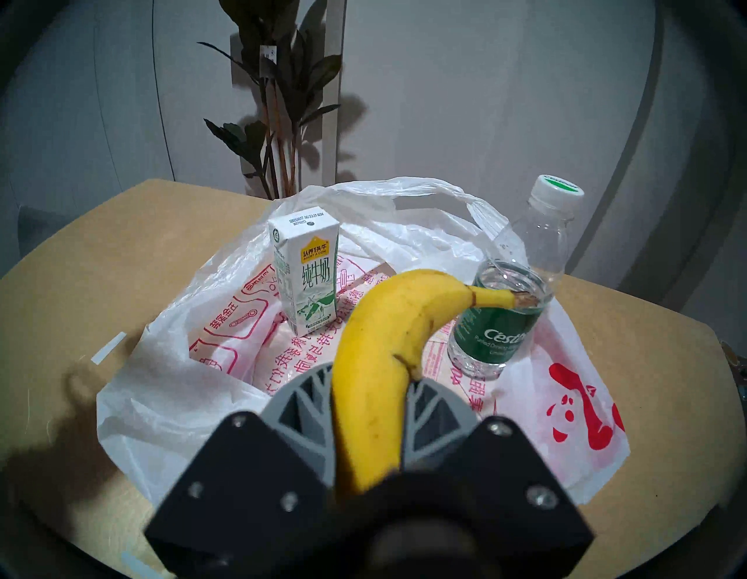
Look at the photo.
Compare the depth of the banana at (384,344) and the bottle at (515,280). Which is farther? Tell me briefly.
the bottle
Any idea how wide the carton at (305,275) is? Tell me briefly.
Probably around 5.4 centimeters.
